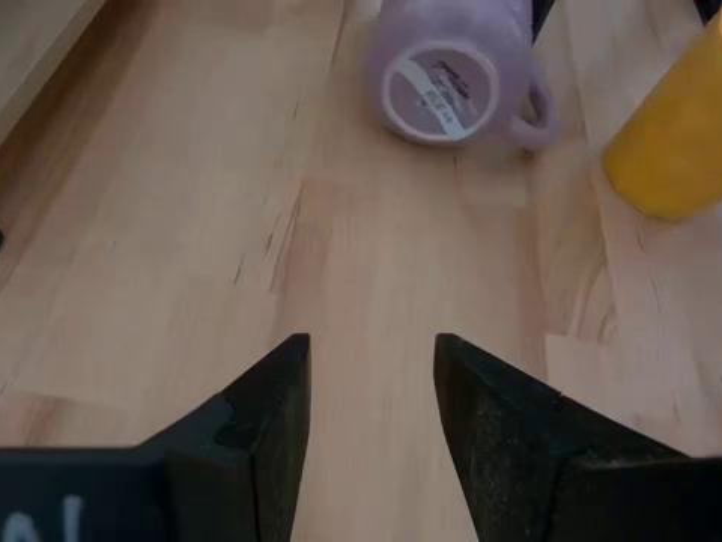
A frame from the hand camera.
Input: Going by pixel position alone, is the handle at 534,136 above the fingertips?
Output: yes
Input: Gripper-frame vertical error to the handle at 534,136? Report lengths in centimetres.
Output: 3.4 cm up
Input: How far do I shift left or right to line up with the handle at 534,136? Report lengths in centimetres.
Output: 11.1 cm to the right
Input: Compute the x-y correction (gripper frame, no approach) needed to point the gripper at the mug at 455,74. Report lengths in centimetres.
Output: 5.0 cm to the right and 6.7 cm up
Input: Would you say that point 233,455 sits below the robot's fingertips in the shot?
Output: yes
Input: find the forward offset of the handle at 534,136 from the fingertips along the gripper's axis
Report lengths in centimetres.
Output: 21.3 cm
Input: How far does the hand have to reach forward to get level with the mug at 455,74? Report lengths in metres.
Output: 0.169 m
